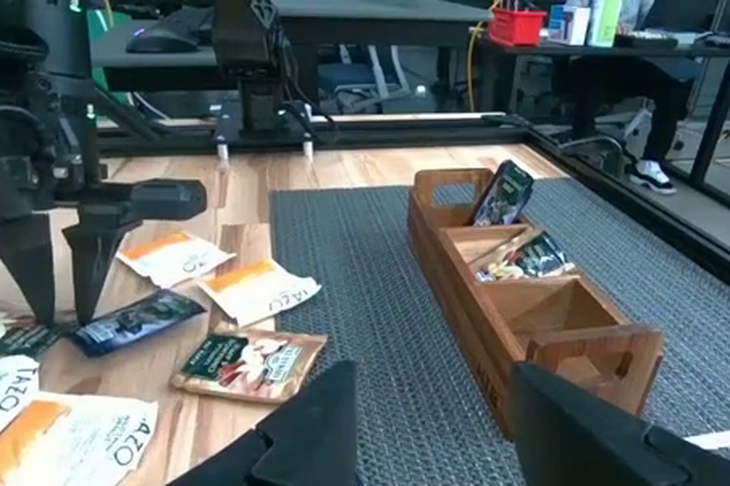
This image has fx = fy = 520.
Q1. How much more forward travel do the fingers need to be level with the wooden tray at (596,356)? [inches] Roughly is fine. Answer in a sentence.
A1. Measured along the approach axis, the fingertips are short of the wooden tray at (596,356) by 5 inches.

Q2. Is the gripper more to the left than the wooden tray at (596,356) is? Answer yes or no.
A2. Yes.

